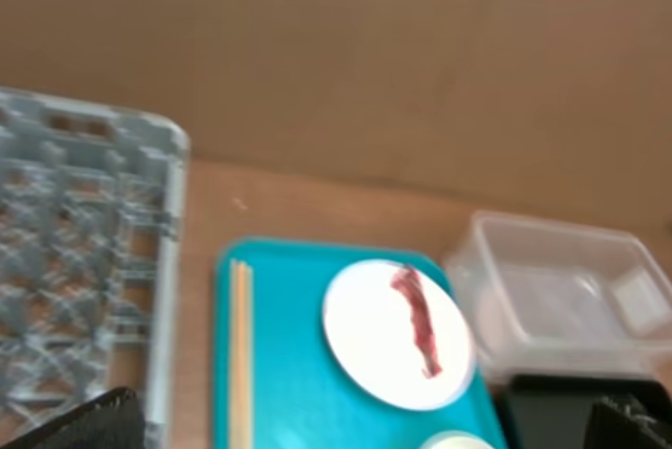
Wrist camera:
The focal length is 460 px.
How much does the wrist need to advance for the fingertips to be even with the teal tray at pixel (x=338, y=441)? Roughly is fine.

roughly 25 centimetres

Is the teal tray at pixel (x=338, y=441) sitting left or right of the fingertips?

left

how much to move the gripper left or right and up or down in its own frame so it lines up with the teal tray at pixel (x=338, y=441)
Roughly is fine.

3 centimetres left, 30 centimetres down

